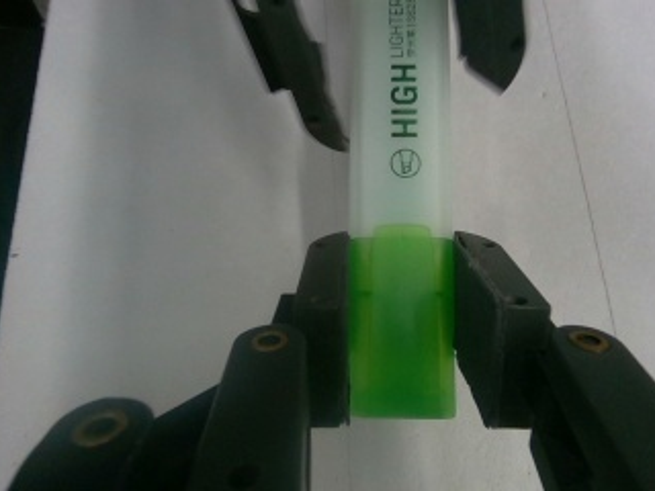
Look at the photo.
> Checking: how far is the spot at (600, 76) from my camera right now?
Close to 16.9cm.
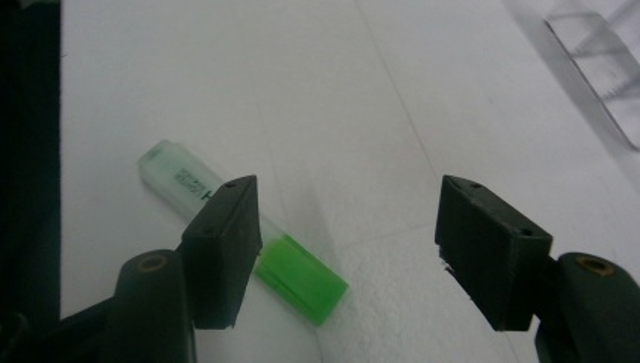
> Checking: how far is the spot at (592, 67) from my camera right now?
Close to 24.6cm.
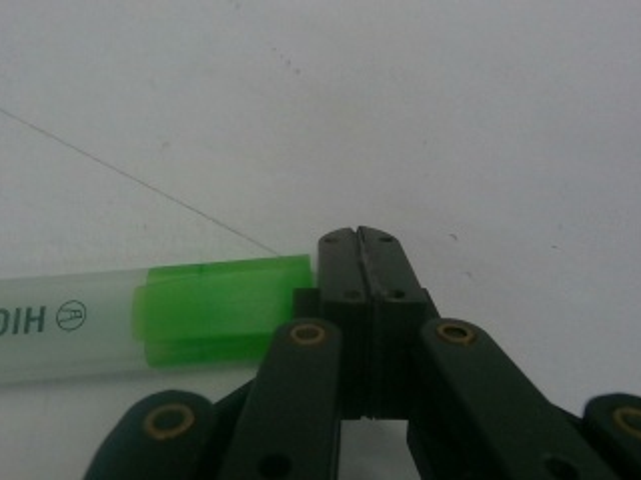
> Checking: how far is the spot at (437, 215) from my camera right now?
Close to 12.2cm.
